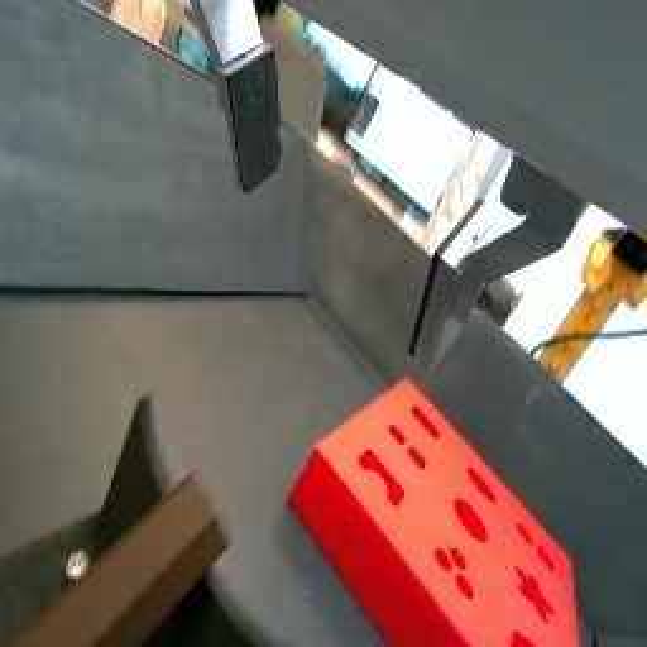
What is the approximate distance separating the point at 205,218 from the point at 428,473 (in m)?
0.327

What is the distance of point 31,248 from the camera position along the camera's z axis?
12.33 inches

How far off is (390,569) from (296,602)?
6.9 cm

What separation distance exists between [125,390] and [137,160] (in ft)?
0.631

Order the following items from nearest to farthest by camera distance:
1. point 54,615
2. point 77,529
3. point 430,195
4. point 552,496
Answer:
point 54,615, point 77,529, point 552,496, point 430,195

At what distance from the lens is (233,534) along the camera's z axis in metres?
0.278

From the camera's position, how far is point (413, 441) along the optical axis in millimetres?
399

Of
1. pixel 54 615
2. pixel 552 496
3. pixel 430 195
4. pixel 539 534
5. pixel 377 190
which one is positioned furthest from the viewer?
pixel 377 190

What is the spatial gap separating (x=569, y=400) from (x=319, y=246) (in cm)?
38.7

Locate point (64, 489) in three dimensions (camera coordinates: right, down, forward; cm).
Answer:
(-15.0, 7.4, 23.2)

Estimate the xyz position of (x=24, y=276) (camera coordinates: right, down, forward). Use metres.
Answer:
(-0.230, -0.028, 0.307)

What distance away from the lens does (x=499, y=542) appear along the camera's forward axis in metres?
0.365

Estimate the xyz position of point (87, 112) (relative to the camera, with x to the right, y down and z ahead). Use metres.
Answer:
(-0.212, -0.147, 0.362)

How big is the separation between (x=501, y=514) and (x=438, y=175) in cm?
206.2

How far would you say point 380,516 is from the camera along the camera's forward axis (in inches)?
11.56

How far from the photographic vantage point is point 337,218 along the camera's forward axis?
2.094 ft

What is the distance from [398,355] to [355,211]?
185 millimetres

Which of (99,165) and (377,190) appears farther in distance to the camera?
(377,190)

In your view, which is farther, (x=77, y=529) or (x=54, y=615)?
(x=77, y=529)

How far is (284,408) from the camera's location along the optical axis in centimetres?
40.7

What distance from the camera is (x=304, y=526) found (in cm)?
31.9

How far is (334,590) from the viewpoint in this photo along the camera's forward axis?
294 mm

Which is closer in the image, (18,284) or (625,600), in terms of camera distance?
(18,284)
